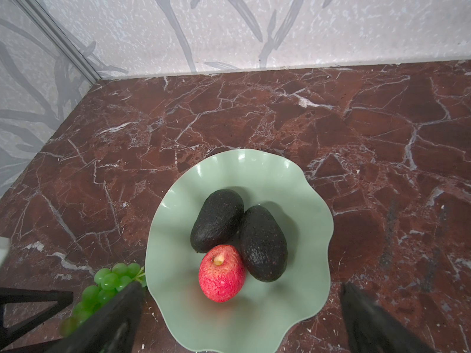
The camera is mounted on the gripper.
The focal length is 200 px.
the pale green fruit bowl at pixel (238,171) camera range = 11.8 in
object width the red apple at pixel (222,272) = 2.1 in
